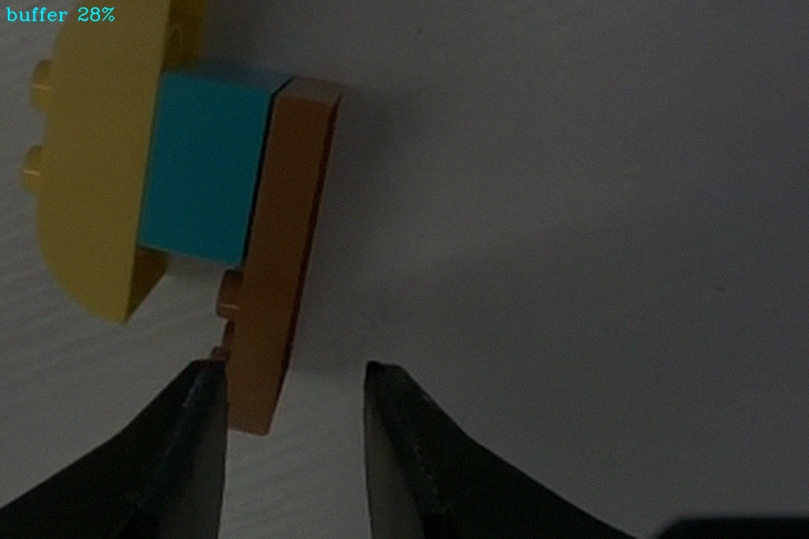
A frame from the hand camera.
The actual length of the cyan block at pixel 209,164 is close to 3.2 centimetres.
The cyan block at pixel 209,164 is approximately 1.9 centimetres in width.
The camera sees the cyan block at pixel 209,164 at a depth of 15.5 centimetres.
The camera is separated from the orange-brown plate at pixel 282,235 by 15.7 centimetres.
